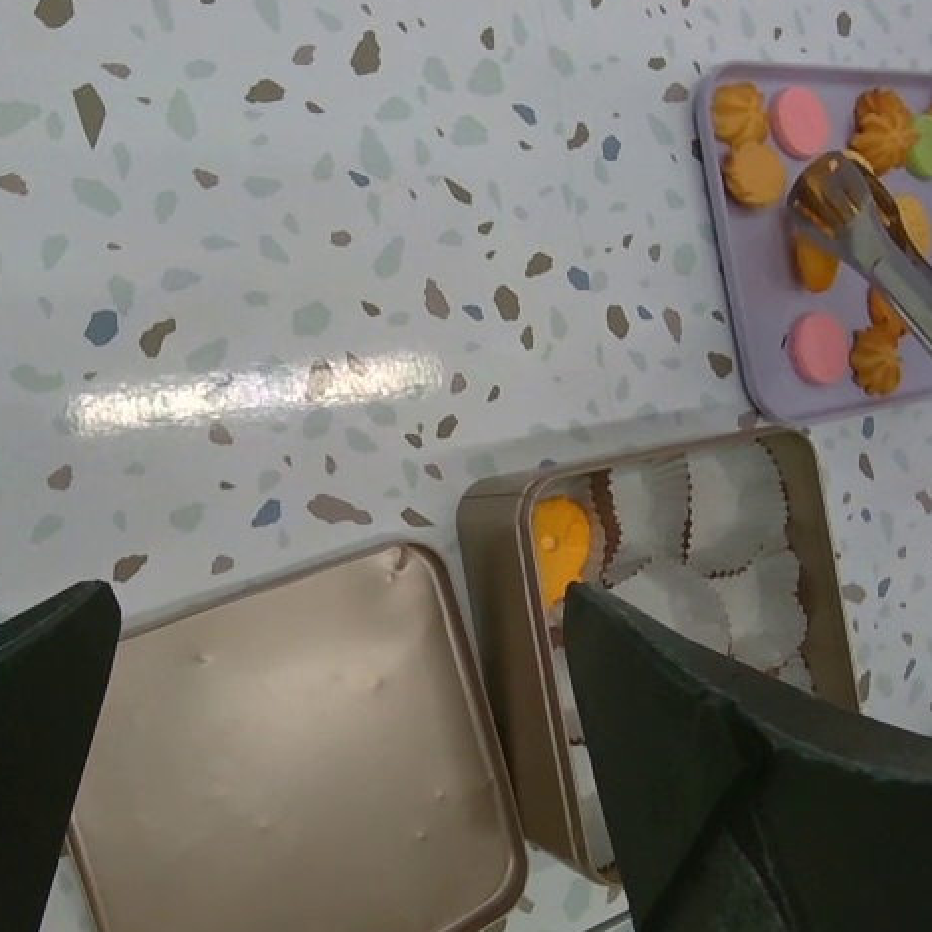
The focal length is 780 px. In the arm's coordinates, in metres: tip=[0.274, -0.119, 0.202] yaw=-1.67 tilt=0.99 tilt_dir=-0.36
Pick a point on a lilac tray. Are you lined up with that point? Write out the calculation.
Lilac tray: pixel (756, 254)
Where the gripper would land if lowered straight down: (186, 568)
Error right in the image ≈ 0.331 m
Error up in the image ≈ 0.186 m
Image right, in the arm's axes = (cos(yaw), sin(yaw)) = (cos(-1.67), sin(-1.67)) = (-0.099, -0.995)
Image up, in the arm's axes = (-sin(yaw), cos(yaw)) = (0.995, -0.099)
Move = error right × image right + error up × image up = 0.331 × (-0.099, -0.995) + 0.186 × (0.995, -0.099) = (0.152, -0.348) m
New position = tip + move = (0.274, -0.119) + (0.152, -0.348) = (0.426, -0.467) m
Distance to move = √(0.152² + (-0.348)²) = 0.380 m
Lined up (within 0.02 m)? 0.380 ≥ 0.02, so no
